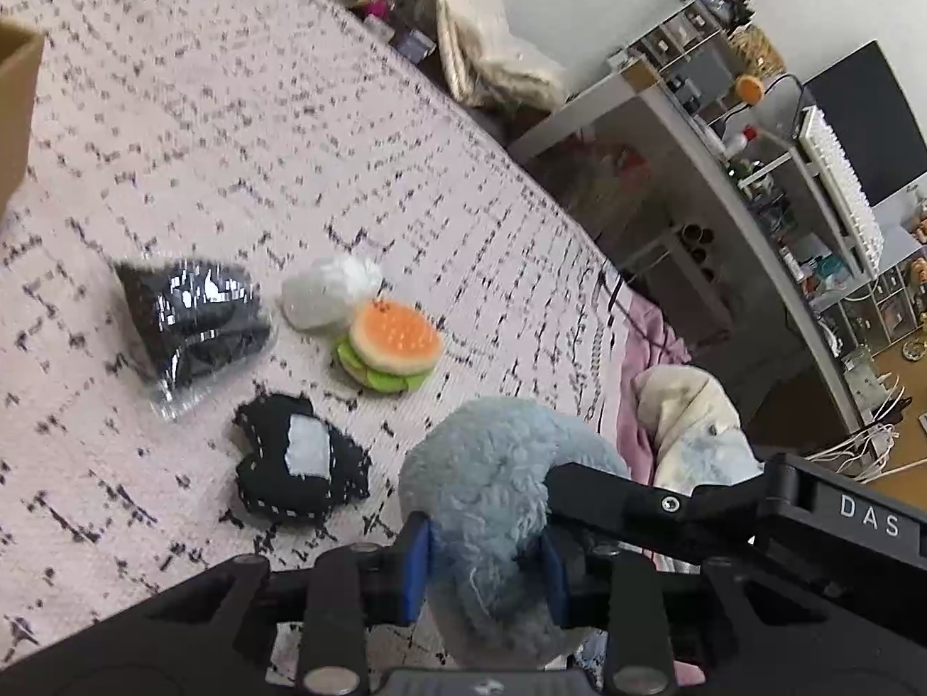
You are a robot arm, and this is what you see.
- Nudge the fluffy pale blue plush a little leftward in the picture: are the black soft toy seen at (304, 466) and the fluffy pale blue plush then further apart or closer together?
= closer together
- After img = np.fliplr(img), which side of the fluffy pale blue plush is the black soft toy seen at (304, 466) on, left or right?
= right
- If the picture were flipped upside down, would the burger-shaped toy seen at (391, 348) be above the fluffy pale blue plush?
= no
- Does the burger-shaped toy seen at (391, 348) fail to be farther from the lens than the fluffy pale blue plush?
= no
